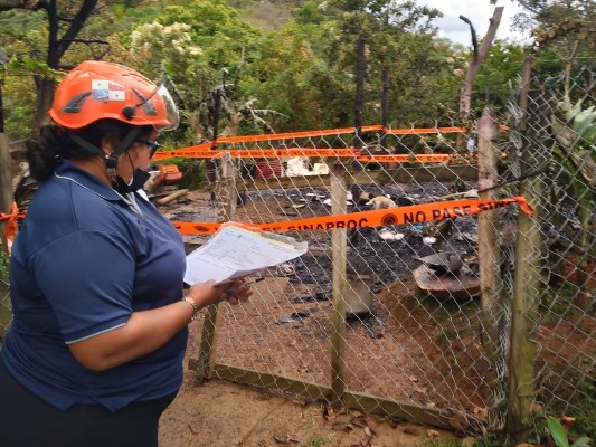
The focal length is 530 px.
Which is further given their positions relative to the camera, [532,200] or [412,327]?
[412,327]

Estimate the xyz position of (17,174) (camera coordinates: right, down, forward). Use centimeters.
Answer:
(-251, -44, 473)

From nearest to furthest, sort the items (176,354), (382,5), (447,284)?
1. (176,354)
2. (447,284)
3. (382,5)

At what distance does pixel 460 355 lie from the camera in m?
3.56

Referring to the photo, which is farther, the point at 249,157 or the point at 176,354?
the point at 249,157

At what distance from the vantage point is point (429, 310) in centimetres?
422

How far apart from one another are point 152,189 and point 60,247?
1004cm

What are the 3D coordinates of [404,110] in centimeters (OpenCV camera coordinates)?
(238, -254, 1179)

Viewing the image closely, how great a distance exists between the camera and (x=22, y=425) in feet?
4.67

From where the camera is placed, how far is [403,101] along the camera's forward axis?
11833 mm

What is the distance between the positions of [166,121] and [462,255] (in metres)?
3.82

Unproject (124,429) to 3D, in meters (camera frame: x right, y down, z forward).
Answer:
(-0.48, 0.57, 1.47)

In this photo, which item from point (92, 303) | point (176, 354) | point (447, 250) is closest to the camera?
point (92, 303)

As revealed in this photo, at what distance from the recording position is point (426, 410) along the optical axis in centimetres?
273

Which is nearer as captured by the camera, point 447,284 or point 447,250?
point 447,284

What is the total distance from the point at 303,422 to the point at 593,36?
336 inches

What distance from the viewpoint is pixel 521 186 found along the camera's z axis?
223 centimetres

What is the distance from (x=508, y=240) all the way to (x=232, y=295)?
148 cm

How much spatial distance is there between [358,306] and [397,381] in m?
1.05

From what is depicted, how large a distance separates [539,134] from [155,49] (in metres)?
14.0

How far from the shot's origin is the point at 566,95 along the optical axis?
9.38 feet

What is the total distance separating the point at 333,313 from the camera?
293 centimetres

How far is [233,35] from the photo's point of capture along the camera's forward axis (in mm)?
18549
